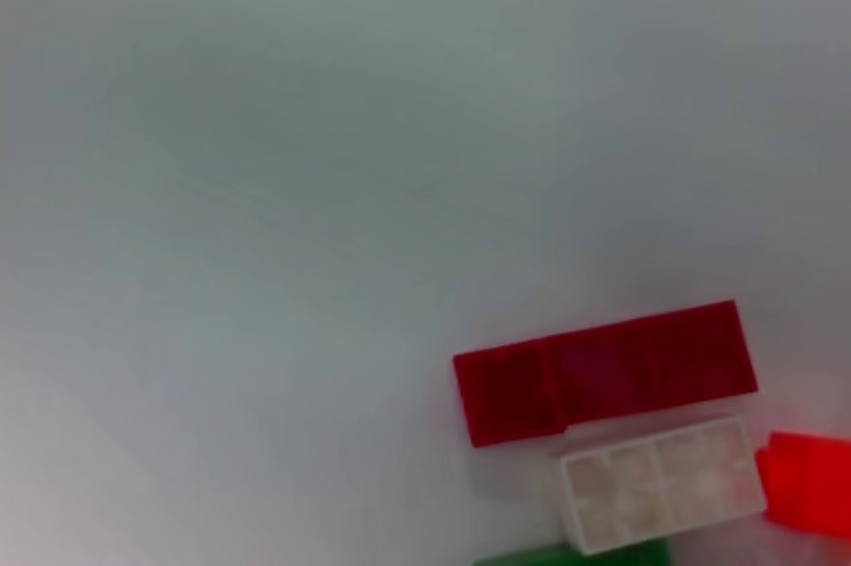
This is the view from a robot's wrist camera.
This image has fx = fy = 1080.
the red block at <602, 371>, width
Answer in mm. 16 mm
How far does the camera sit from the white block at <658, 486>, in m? 0.183 m
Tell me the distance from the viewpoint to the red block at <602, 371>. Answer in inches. 7.4 in
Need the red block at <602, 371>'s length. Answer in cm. 5.0 cm
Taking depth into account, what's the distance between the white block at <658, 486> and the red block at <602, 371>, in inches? 0.8 in
